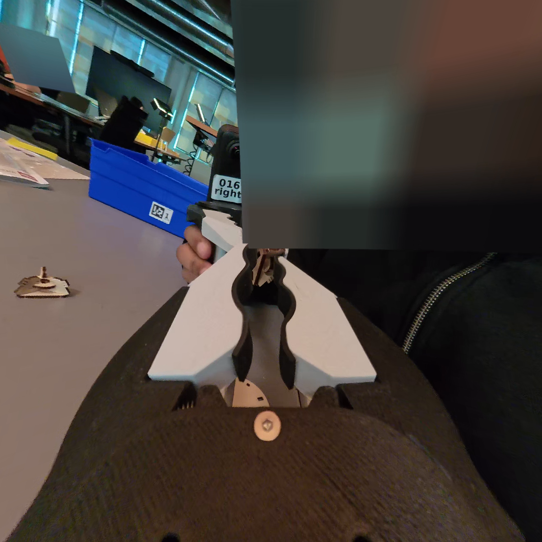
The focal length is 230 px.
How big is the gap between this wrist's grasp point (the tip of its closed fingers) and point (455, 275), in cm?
18.2

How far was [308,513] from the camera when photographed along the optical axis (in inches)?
1.54

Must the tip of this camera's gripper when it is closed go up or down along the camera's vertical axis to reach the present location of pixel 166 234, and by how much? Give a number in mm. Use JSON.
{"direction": "up", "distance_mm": 57}

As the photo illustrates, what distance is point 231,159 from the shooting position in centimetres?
25.0

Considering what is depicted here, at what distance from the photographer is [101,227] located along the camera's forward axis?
34.9 cm

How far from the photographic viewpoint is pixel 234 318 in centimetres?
8.2

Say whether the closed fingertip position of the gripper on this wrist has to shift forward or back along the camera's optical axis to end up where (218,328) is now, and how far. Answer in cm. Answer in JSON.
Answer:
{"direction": "back", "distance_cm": 7.4}

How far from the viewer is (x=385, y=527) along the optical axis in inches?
1.48

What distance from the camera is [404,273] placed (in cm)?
25.5

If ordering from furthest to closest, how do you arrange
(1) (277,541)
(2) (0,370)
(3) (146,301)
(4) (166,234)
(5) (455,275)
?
(4) (166,234)
(3) (146,301)
(5) (455,275)
(2) (0,370)
(1) (277,541)

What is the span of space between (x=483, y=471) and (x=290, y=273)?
0.173 metres

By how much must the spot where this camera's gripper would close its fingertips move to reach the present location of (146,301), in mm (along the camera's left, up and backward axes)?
(135, -47, -93)

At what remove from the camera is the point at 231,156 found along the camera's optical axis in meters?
0.248

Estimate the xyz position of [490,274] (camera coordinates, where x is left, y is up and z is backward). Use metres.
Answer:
(-0.187, -0.003, -0.193)

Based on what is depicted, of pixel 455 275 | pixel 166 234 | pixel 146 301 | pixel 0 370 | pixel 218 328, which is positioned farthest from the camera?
pixel 166 234

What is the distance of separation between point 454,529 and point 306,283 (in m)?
0.075

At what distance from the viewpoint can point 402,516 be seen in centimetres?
3.9

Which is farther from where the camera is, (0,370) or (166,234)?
(166,234)

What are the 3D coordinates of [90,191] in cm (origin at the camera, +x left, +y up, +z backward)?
(34.0, 14.9, -42.9)

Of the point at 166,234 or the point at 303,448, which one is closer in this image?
the point at 303,448

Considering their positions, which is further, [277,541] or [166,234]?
[166,234]

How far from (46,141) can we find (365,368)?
8.975ft

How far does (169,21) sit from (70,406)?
637.5cm

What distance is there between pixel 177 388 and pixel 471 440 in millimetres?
197

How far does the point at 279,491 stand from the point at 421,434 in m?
0.035

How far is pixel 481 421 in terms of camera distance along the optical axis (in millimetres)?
146

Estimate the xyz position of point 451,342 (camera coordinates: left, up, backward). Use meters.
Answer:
(-0.129, -0.051, -0.162)
